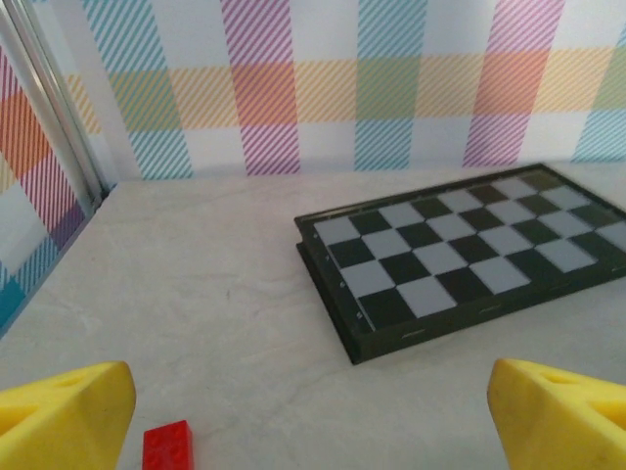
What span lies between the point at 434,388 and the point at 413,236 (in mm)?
158

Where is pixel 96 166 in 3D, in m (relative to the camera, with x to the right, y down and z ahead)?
(-0.341, -0.112, 0.616)

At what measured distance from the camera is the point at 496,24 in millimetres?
499

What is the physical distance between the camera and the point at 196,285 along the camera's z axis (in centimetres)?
43.1

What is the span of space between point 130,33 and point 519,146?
1.941ft

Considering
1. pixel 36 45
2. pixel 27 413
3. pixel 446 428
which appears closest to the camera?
pixel 27 413

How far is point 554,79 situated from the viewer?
21.31 inches

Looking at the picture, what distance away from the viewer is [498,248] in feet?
1.291

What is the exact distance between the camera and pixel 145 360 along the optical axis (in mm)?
356

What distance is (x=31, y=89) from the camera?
51.2cm

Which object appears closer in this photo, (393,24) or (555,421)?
(555,421)

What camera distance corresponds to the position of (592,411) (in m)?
0.065

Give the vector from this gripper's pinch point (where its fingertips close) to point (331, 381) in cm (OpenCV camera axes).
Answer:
(2.0, 9.0, 23.8)

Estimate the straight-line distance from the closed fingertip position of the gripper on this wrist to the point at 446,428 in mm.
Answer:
255

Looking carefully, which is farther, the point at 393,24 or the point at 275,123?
the point at 275,123

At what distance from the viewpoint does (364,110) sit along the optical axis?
56.7 cm

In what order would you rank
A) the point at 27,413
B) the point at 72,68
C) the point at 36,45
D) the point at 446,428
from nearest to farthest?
the point at 27,413 < the point at 446,428 < the point at 36,45 < the point at 72,68

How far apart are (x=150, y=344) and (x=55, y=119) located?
15.12 inches

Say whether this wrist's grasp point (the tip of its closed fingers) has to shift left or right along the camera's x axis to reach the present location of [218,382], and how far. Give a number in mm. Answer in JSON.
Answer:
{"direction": "left", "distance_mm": 79}

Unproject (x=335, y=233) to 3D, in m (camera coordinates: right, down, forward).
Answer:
(0.032, -0.003, 0.426)

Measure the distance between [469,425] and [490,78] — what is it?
1.519ft

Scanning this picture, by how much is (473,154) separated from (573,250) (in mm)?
267

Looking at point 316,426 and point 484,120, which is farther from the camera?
point 484,120

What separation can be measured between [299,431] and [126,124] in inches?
19.84

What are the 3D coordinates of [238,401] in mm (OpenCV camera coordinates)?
(-58, 139, 320)

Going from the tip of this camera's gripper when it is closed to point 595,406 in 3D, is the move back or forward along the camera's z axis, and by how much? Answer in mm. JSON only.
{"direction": "back", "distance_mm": 23}

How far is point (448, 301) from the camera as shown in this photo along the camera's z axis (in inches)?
13.49
